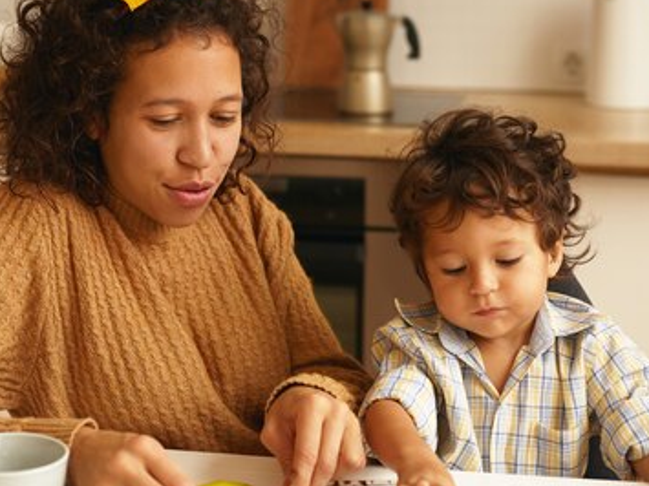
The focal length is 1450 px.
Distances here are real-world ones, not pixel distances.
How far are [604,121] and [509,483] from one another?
5.22 ft

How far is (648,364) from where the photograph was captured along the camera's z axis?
4.85 ft

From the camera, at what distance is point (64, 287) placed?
1.47 meters

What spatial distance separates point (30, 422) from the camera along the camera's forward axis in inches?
47.3

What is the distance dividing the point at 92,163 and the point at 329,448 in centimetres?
48

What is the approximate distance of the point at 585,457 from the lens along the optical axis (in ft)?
4.93

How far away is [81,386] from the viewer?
150cm

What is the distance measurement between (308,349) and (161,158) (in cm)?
28

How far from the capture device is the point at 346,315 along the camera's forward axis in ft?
8.74

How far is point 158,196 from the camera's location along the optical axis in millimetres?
1451

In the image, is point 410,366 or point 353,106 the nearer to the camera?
point 410,366

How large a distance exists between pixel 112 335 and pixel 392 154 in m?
1.13

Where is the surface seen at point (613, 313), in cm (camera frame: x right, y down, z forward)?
(52, 13, 260)

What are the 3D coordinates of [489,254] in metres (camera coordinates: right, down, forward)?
(0.17, 0.01, 1.47)

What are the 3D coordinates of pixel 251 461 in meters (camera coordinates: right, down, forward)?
(-0.06, 0.19, 1.27)

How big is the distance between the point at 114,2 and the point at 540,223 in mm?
493

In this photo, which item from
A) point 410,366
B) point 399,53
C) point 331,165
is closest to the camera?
point 410,366

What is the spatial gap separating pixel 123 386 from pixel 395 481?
0.37 meters

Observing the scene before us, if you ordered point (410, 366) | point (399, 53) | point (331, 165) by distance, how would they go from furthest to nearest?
point (399, 53) → point (331, 165) → point (410, 366)

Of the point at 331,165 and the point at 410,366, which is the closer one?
the point at 410,366

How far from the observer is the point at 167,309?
152 cm

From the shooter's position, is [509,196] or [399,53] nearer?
[509,196]

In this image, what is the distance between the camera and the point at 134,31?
1.45 m
